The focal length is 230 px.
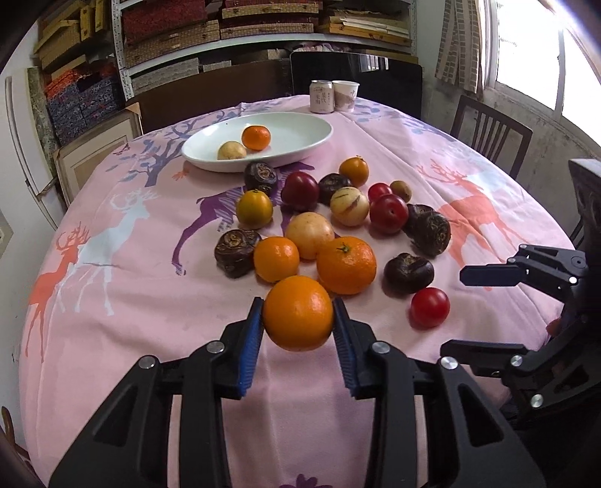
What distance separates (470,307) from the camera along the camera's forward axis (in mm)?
146

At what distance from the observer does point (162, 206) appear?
0.271 meters

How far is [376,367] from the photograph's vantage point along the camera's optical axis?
0.230 ft

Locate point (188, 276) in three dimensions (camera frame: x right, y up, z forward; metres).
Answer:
(-0.099, -0.027, 0.193)

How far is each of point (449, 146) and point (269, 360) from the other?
50.8cm

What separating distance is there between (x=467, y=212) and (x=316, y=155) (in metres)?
0.240

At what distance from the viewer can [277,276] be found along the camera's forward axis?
172mm

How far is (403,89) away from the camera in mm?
1189

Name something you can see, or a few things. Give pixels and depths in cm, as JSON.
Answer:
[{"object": "orange", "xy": [298, 312], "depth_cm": 10.3}, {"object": "paper cup", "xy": [345, 95], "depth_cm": 50.6}, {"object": "drink can", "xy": [321, 97], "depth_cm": 50.2}, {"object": "pale yellow fruit", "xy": [231, 150], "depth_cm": 28.2}, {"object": "pink deer tablecloth", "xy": [131, 244], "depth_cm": 22.3}, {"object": "white plate", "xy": [293, 131], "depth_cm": 41.3}]

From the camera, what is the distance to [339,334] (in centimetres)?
9.7

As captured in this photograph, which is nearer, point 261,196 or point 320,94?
point 261,196

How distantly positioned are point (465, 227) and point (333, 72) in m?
1.273

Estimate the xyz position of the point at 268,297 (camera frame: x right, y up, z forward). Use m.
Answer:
(-0.014, -0.025, 0.113)

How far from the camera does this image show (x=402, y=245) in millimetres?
209

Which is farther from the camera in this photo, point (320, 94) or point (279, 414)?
point (320, 94)

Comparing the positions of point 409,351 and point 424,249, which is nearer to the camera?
point 409,351

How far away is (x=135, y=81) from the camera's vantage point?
78.2 centimetres

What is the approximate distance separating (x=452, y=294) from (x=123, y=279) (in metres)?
0.310
